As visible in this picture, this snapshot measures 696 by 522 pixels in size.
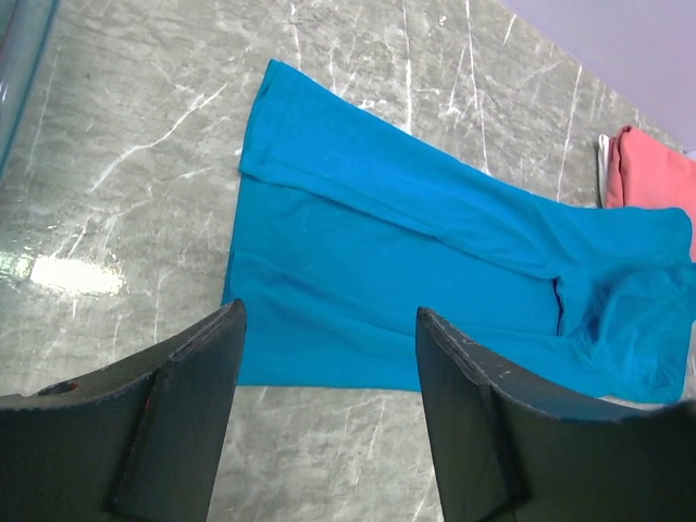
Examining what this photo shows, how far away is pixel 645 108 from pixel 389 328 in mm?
661

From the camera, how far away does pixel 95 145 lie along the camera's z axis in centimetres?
27.4

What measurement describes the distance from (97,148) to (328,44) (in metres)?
0.225

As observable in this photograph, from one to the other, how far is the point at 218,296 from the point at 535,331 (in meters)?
0.347

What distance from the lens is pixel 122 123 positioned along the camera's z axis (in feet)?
0.936

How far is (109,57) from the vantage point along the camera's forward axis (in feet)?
0.945

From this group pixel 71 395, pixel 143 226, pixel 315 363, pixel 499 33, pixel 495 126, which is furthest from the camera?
pixel 499 33

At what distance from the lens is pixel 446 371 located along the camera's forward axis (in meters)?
0.105

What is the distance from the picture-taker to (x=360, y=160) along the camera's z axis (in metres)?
0.375

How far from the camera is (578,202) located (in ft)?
1.842

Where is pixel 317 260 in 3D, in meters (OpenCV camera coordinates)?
(-0.024, -0.003, 0.342)

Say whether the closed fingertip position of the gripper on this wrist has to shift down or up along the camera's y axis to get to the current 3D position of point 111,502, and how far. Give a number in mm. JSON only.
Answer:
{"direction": "down", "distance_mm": 23}

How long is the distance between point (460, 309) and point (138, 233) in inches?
11.44

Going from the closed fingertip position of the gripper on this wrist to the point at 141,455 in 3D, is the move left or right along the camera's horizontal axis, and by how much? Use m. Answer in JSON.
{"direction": "left", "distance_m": 0.031}

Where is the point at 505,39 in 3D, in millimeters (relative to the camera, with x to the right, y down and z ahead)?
(202, -286, 538)

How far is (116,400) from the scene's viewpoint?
0.068 metres

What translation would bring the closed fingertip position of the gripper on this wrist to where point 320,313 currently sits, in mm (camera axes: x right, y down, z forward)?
(-14, 21, 182)

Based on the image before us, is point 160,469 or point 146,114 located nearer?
point 160,469

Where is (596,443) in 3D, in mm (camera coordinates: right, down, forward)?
(27, 19, 46)

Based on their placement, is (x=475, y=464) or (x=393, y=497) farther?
(x=393, y=497)

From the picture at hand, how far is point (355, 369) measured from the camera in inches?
13.44

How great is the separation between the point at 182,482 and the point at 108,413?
3.9 cm

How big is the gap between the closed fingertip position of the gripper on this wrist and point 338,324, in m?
0.191

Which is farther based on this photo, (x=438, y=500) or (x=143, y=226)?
(x=438, y=500)

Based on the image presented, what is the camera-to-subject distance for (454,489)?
9.6 cm

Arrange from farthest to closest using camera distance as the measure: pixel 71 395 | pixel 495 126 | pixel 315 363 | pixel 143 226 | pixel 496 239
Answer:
pixel 495 126 > pixel 496 239 > pixel 315 363 > pixel 143 226 > pixel 71 395
